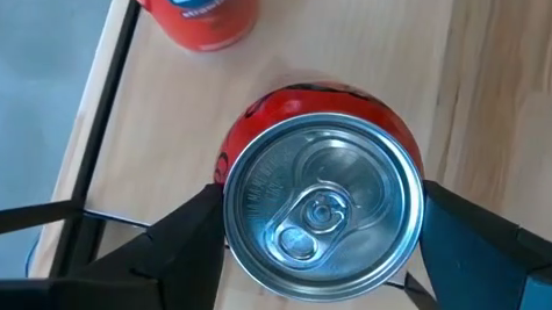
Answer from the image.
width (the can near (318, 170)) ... 4.7 cm.
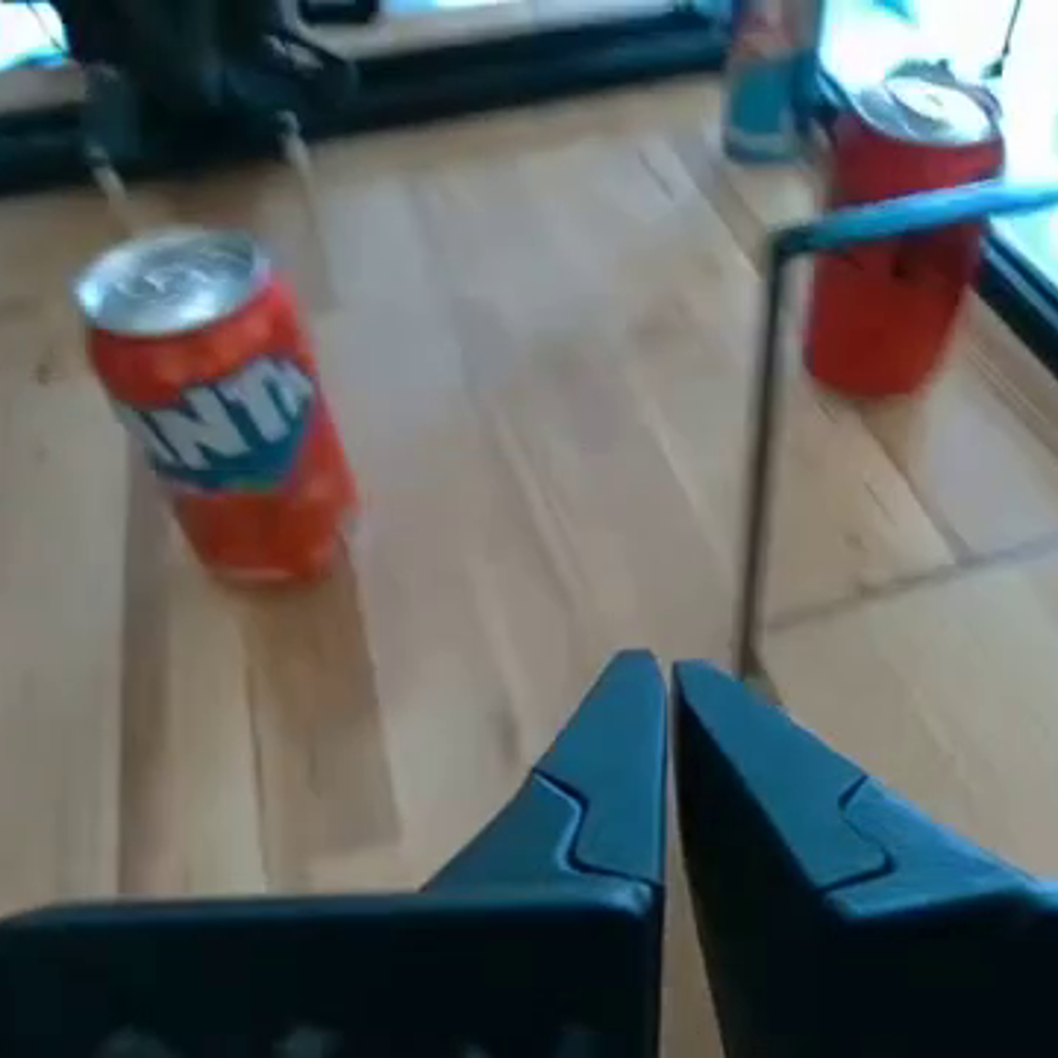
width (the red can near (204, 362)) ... 5.8 cm.
